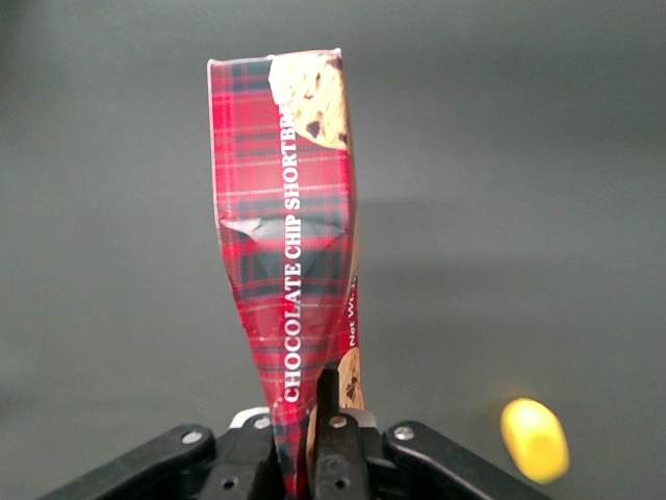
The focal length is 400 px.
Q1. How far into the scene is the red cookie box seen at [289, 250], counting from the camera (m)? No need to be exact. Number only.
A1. 0.10

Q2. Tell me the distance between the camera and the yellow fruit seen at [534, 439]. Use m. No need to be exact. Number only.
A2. 0.40

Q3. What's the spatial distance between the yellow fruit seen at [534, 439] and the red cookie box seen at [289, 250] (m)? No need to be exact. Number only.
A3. 0.41

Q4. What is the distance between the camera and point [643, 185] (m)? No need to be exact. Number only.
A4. 0.40

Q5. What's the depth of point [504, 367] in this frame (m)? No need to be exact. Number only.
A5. 0.43

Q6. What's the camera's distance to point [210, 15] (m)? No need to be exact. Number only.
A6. 0.41

